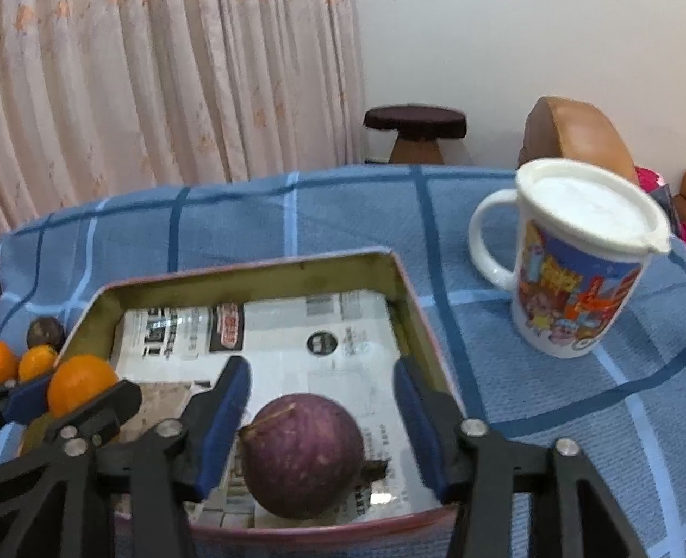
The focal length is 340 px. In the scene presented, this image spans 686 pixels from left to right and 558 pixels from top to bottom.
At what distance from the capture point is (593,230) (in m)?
0.120

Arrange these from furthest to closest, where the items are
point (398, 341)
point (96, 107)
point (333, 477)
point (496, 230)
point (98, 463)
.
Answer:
point (96, 107)
point (496, 230)
point (398, 341)
point (333, 477)
point (98, 463)

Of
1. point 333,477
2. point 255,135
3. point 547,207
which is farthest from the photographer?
point 255,135

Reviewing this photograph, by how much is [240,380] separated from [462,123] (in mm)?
1954

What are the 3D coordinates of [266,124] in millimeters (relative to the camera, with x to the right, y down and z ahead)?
(-379, -790, 1544)

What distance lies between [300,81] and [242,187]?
1798mm

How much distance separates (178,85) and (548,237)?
4.549 ft

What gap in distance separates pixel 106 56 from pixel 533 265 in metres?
1.335

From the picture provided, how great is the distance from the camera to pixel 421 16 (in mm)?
1703

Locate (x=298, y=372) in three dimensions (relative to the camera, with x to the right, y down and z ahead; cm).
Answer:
(-2.5, 5.4, 18.5)

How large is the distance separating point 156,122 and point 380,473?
1.350m

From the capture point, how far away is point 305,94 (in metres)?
1.768

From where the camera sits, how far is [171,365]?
7.46 inches

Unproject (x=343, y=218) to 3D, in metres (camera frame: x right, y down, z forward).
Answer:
(0.000, -0.045, 0.249)

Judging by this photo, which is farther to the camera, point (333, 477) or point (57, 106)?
point (57, 106)

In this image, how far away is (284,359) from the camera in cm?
19.4

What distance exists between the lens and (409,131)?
176.0cm

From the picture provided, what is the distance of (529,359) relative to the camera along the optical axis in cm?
18.1

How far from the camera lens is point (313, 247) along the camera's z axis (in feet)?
0.805

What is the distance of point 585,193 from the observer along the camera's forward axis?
15.4 centimetres

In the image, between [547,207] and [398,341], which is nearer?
[547,207]

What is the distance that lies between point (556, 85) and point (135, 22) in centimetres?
232.1
